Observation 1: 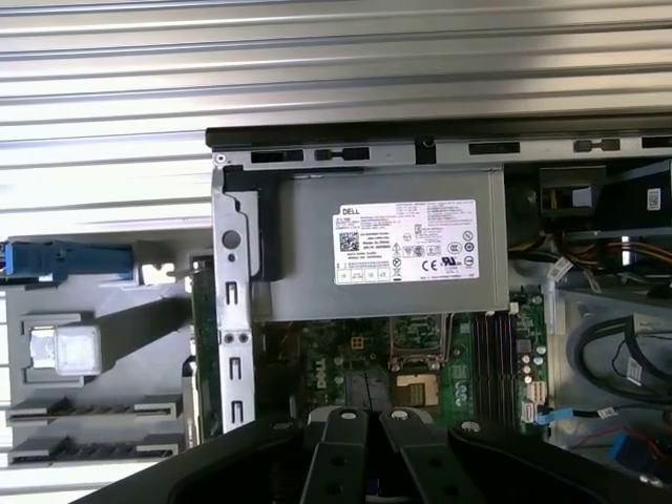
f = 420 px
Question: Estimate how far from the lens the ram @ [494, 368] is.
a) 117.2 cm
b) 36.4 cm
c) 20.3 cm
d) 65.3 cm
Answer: b

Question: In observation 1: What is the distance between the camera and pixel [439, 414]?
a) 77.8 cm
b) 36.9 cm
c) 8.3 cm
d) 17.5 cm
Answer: b

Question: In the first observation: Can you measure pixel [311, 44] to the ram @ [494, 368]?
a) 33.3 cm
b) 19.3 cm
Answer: a

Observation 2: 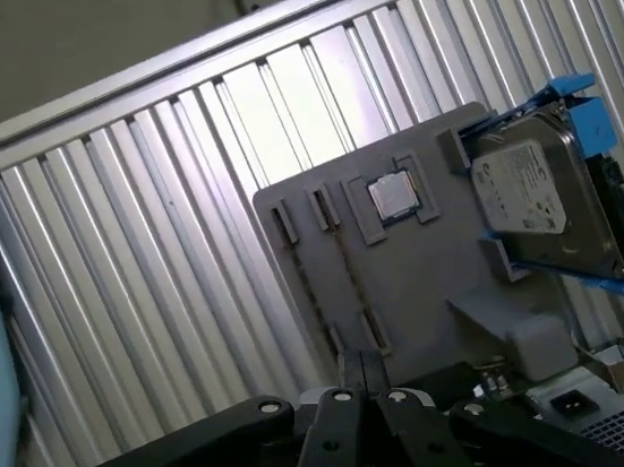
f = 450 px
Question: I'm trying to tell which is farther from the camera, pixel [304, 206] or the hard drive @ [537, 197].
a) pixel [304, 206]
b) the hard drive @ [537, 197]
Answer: a

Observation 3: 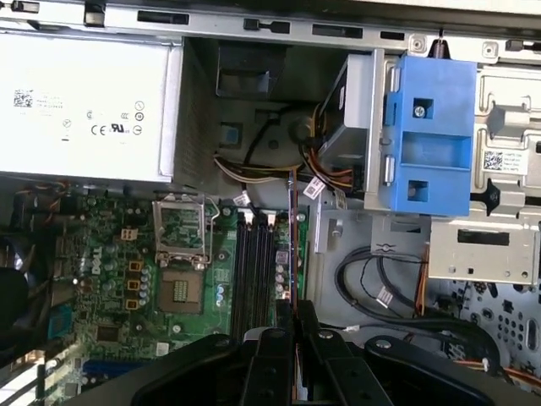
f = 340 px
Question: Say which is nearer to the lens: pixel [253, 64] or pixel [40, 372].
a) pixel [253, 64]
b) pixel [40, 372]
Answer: a

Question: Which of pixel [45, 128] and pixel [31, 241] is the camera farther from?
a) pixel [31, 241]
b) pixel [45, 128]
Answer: a

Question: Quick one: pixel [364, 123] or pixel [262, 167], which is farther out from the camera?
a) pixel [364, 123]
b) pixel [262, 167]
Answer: b

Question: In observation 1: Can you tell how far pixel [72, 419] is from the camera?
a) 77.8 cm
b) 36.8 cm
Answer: b

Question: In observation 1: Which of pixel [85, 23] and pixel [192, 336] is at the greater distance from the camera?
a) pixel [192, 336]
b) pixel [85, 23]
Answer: b

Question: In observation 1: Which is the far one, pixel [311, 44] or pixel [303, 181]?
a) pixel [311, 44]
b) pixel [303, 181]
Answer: a

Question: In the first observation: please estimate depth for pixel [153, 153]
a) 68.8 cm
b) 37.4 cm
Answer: b

